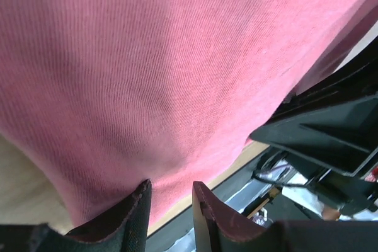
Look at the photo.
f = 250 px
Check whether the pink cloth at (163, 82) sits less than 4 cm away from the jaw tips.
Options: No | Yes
No

